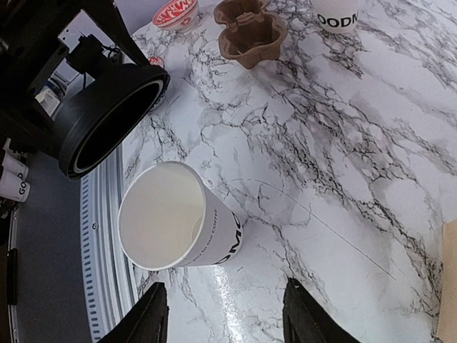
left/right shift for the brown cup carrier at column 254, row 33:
right by 0.053 metres
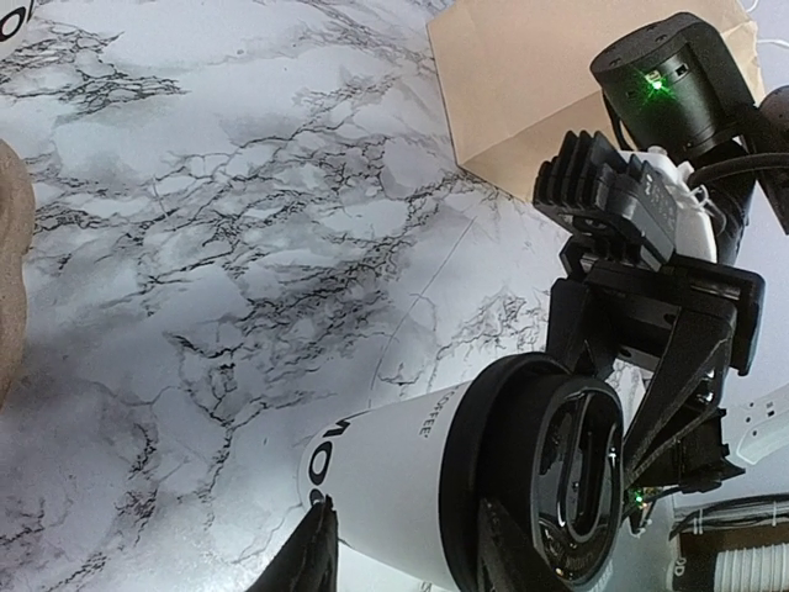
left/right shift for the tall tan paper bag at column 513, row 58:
right by 0.094 metres
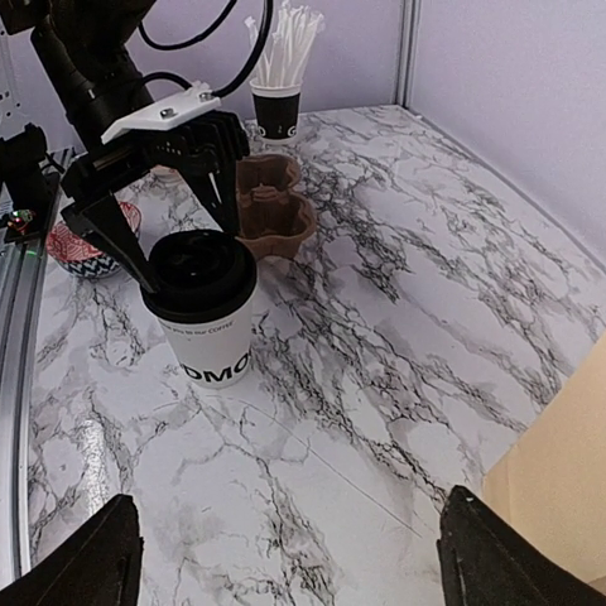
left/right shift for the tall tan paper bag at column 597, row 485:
right by 0.143 metres
